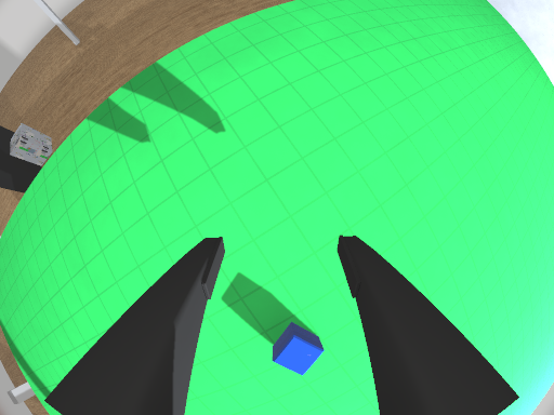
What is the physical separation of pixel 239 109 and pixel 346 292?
7.58 inches

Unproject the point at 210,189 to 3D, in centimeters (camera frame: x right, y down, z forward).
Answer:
(-5.8, -1.5, 18.9)

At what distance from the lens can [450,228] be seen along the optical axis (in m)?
0.184

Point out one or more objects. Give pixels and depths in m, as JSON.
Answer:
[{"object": "block", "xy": [297, 349], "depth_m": 0.145}]

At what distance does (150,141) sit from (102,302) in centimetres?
18.0

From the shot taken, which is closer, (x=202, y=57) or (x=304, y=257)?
(x=304, y=257)

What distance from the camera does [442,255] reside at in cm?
18.1

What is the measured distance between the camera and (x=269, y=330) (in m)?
0.175

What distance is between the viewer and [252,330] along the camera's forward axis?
0.573 feet

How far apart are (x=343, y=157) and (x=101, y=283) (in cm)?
27.6

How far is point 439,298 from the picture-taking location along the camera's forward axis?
0.176 meters

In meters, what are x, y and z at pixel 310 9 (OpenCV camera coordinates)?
(0.045, -0.268, 0.219)

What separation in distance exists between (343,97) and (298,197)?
0.113m

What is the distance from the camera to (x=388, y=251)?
0.182 m

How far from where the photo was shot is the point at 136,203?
18.8cm

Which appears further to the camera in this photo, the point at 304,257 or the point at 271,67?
the point at 271,67

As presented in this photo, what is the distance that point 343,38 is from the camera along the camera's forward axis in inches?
8.31
